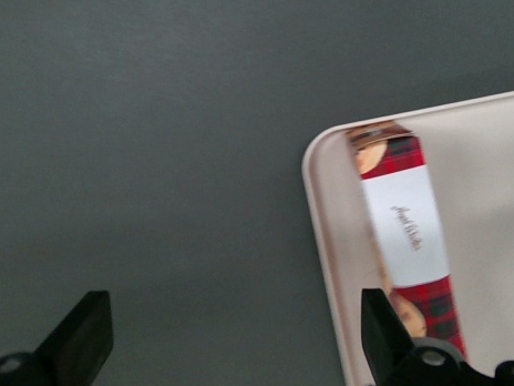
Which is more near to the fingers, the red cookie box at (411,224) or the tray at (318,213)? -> the red cookie box
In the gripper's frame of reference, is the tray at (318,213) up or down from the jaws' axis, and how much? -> 25 mm down
